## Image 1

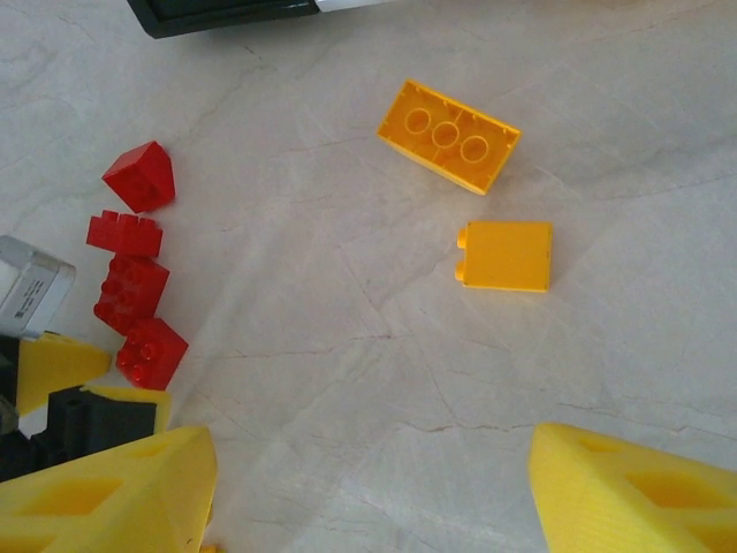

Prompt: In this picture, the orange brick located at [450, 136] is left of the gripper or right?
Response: The answer is right.

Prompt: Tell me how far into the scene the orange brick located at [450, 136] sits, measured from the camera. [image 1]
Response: Somewhere near 0.216 metres.

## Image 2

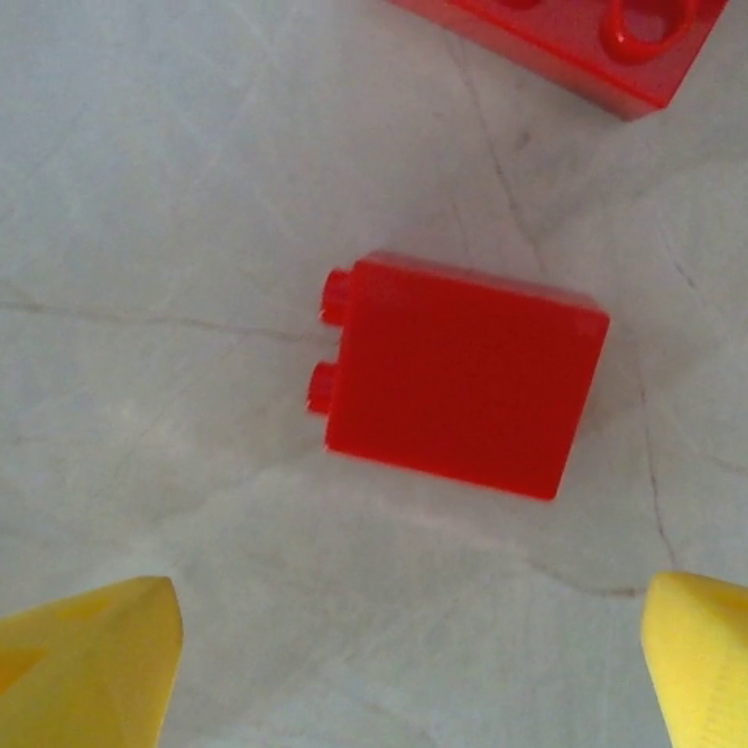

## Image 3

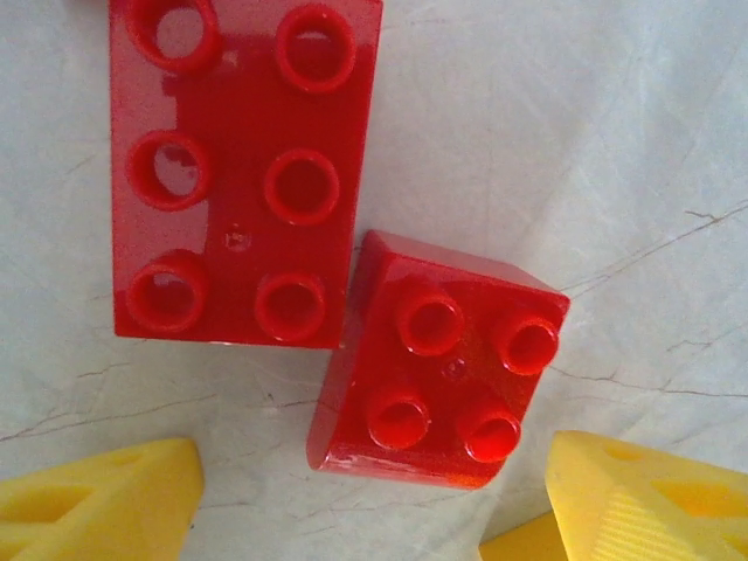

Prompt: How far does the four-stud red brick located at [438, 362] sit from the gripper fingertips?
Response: 0.034 metres from the fingertips.

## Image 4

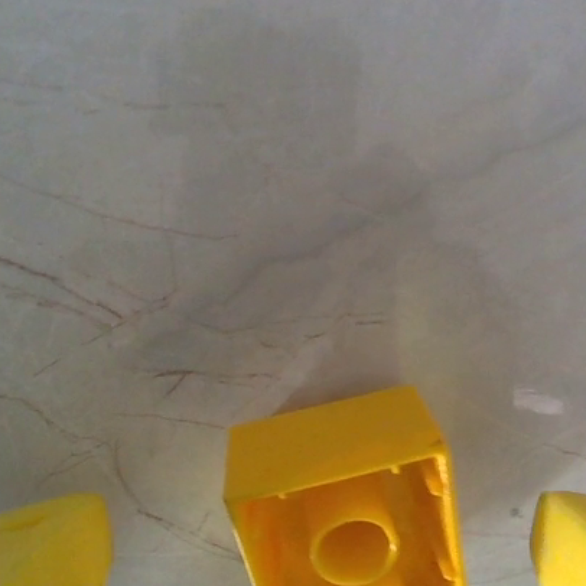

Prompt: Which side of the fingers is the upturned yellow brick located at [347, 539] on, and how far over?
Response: My estimate is 0.004 metres to the right.

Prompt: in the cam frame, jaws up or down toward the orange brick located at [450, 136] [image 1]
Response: Looks like up.

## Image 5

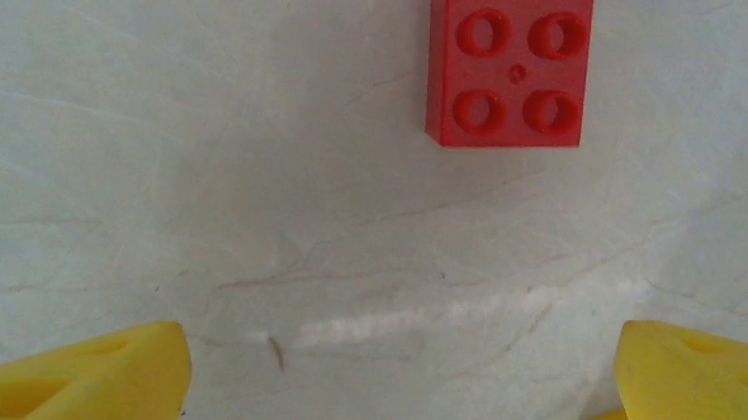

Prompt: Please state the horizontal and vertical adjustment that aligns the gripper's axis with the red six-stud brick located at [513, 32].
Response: Roughly 0.023 metres to the right and 0.051 metres up.

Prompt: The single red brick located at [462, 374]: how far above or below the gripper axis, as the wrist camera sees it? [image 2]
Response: Nudge it 0.032 metres up.

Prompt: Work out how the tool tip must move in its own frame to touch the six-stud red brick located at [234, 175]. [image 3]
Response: The fingertips need to go 0.018 metres to the left, 0.059 metres up and 0.009 metres back.

